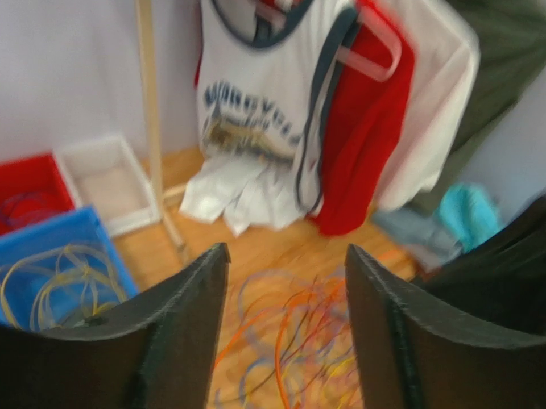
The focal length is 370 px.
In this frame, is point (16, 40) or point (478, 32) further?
point (478, 32)

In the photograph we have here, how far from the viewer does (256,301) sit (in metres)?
0.624

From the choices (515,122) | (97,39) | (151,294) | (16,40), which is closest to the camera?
(151,294)

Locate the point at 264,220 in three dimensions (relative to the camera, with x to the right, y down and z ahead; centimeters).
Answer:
(-1.5, 3.1, 70.8)

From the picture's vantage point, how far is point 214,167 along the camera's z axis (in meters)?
0.739

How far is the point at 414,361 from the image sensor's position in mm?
70

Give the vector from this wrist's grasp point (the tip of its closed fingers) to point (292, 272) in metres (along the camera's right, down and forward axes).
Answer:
(0.029, 0.104, 0.521)

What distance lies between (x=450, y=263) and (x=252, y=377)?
1.281 ft

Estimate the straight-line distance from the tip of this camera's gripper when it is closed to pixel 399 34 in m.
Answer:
0.286

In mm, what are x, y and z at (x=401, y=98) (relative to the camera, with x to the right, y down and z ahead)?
(131, -108, 370)

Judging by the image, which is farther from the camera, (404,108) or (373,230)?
(373,230)

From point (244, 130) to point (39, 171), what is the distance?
1.226ft

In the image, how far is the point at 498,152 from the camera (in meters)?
0.723

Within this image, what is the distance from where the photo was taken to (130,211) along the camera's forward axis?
68.9cm

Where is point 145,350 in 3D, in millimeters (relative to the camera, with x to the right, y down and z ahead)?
(-23, 26, 67)

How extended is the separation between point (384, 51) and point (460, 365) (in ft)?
1.143

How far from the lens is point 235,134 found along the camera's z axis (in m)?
0.602

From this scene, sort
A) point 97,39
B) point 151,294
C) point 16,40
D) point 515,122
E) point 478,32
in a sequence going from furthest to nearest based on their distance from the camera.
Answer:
point 515,122
point 478,32
point 97,39
point 16,40
point 151,294

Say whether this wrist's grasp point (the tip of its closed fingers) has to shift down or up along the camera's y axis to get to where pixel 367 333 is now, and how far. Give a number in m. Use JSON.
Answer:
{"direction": "down", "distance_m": 0.019}

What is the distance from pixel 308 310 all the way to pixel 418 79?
0.398 m

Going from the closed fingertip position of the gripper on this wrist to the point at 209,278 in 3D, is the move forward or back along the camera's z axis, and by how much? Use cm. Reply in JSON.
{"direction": "back", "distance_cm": 3.2}

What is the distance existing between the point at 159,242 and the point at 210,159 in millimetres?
219

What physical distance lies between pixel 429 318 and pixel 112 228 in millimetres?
625

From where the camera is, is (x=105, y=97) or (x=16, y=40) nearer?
(x=16, y=40)

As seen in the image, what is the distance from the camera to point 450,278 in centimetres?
24.7

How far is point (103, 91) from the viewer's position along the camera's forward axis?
63.1cm

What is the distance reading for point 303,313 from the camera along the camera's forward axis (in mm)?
623
